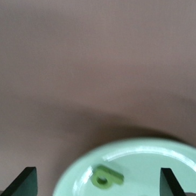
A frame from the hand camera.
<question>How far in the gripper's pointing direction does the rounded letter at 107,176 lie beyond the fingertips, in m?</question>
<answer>0.054</answer>
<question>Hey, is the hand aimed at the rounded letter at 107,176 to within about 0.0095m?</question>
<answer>No</answer>
